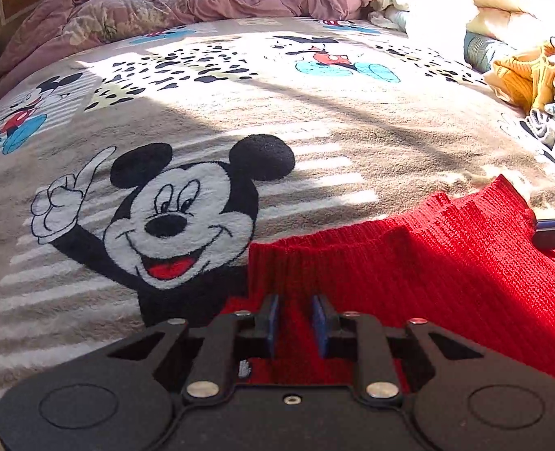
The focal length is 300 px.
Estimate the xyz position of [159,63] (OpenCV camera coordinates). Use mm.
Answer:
(-237, -319, 505)

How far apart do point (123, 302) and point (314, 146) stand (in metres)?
0.203

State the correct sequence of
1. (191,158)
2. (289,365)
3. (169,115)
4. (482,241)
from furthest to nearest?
(169,115) > (191,158) > (482,241) > (289,365)

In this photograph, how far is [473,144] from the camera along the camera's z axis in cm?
30.6

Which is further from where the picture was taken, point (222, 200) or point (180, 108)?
point (180, 108)

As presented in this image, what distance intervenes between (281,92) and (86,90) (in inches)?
14.45

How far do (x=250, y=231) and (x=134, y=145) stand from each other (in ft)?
0.568

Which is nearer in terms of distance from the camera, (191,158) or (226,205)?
(226,205)

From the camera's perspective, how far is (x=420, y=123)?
32.6 centimetres

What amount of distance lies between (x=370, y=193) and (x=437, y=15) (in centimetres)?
88.6

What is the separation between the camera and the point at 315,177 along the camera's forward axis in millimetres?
238

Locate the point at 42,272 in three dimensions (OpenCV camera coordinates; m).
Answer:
(-0.170, 0.033, 0.168)

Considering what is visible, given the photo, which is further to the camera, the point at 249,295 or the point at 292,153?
the point at 292,153

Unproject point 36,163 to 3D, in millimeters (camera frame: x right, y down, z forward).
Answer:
(-287, -74, 269)

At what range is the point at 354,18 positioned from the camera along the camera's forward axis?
0.968m

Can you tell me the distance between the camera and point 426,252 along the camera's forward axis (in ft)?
0.554

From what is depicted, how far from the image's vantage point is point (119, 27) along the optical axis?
777mm

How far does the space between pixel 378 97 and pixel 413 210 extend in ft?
0.769

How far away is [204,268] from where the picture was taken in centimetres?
17.7

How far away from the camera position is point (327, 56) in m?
0.528

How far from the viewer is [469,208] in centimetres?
20.4

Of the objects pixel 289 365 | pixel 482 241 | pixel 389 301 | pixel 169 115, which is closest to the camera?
pixel 289 365

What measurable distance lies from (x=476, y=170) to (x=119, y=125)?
0.406 metres
